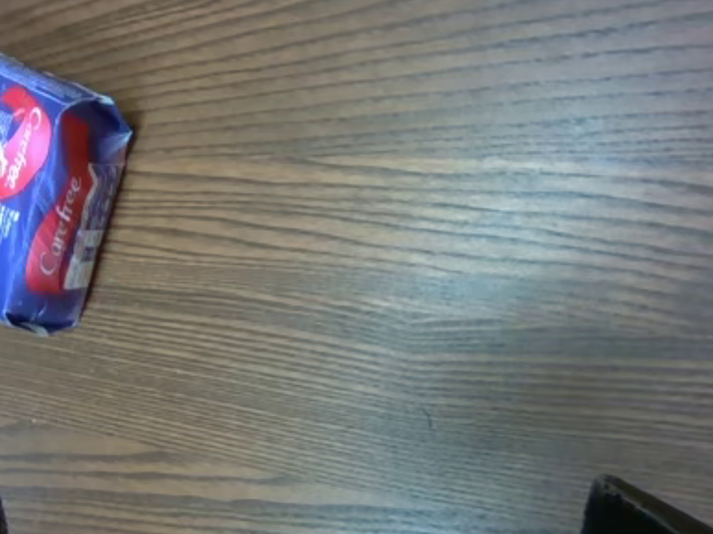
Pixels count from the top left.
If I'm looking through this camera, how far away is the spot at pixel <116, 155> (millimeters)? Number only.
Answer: 318
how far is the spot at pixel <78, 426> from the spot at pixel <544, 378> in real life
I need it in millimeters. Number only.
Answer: 261
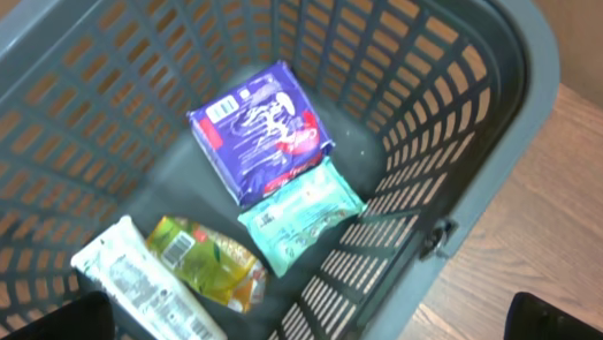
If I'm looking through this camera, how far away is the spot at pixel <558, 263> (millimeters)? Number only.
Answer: 476
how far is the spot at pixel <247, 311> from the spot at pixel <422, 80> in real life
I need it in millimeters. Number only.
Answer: 282
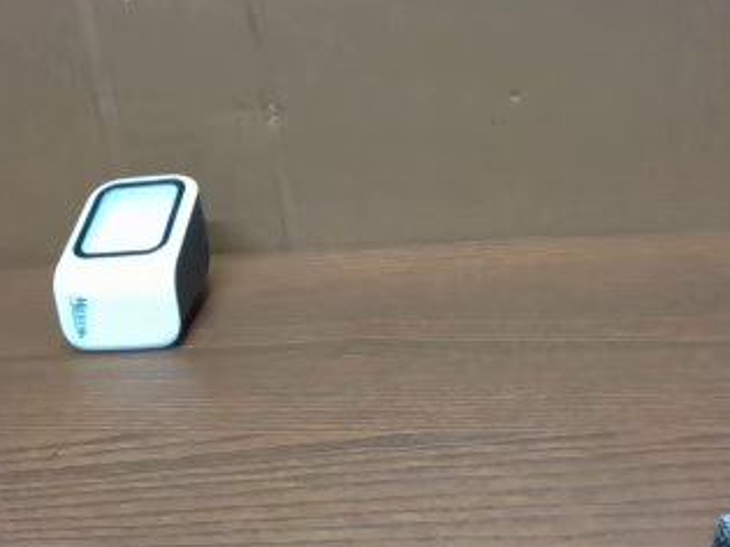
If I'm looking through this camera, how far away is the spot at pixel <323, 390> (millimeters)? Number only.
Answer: 454
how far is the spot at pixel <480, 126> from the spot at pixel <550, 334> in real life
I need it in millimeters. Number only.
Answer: 188
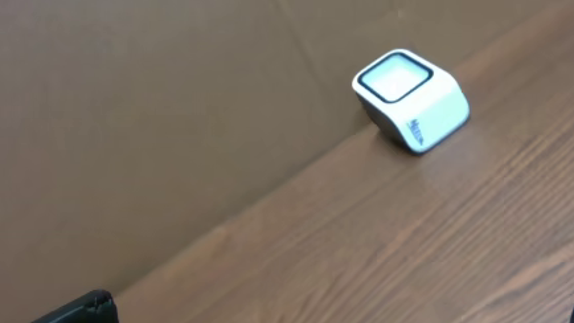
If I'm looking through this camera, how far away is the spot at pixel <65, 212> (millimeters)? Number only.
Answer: 621
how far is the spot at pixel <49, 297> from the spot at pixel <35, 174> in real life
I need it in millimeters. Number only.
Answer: 188
